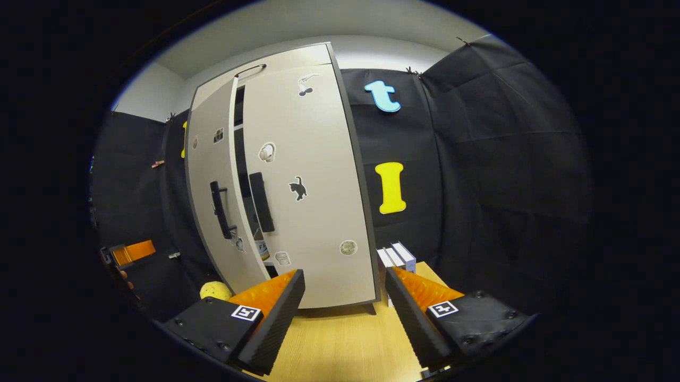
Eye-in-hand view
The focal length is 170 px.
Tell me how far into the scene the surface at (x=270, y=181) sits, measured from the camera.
14.1 in
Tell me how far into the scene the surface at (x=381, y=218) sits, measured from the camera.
33.4 in
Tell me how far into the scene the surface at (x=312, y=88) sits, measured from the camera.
13.5 in
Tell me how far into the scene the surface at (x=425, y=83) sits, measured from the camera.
30.7 in
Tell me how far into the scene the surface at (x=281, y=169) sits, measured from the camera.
14.0 in
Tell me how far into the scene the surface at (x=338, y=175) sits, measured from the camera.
14.3 in
